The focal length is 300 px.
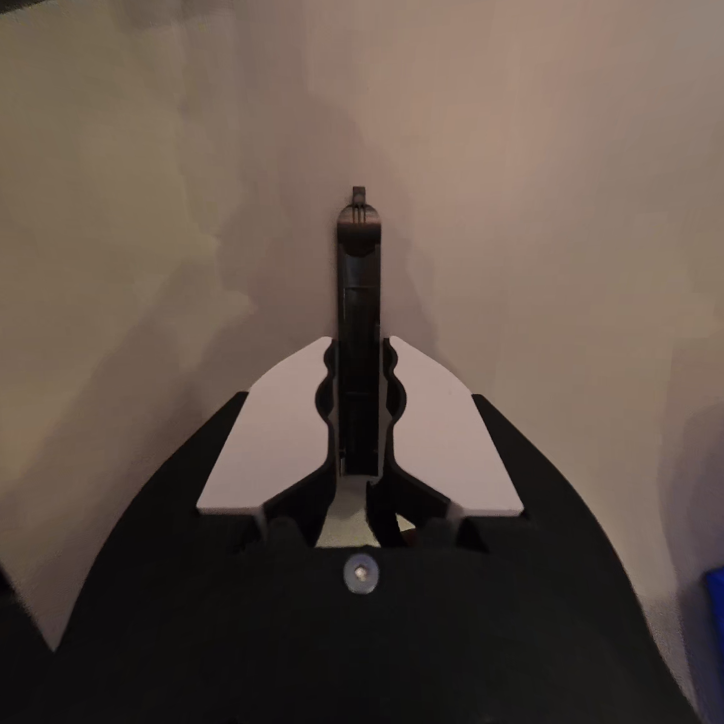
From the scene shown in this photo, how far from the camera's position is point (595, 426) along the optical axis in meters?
0.15

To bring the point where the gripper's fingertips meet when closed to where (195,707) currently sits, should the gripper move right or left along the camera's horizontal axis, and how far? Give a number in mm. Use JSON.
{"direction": "left", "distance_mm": 20}

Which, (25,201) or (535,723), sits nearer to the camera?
(535,723)

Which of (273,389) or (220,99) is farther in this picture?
(220,99)

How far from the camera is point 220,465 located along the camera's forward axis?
7.1 cm

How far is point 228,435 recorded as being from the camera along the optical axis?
0.08 metres

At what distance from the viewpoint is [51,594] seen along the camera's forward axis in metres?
0.16

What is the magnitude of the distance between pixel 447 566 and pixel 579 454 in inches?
5.63

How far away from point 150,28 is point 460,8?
5.16 inches

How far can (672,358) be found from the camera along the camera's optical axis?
5.83 inches

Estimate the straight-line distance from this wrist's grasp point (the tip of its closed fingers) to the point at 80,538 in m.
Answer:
0.18

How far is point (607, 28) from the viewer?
12.8cm

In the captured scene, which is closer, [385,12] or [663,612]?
[385,12]

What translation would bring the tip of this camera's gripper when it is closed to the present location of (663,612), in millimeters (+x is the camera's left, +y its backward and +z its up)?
(-165, -23, -146)

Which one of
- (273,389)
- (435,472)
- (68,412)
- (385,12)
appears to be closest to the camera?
(435,472)

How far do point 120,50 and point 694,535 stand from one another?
359mm

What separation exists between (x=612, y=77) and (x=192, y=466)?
0.22 meters

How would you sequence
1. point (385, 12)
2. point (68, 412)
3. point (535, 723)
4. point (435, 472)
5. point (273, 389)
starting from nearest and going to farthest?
point (535, 723)
point (435, 472)
point (273, 389)
point (385, 12)
point (68, 412)

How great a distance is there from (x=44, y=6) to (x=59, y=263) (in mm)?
104

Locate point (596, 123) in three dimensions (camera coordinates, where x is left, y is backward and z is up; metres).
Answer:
(-0.103, -0.134, 0.105)

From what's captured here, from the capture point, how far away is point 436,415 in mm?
86

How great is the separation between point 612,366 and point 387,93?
164 mm

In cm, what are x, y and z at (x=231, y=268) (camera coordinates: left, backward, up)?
(6.1, -14.2, 4.4)

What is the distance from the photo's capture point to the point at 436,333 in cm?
14.7

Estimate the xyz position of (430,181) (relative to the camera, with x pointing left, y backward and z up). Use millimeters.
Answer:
(-31, -137, 81)

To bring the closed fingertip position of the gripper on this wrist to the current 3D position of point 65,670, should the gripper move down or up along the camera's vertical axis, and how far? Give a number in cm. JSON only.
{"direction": "down", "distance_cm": 5.2}

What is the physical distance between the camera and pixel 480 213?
0.457 feet
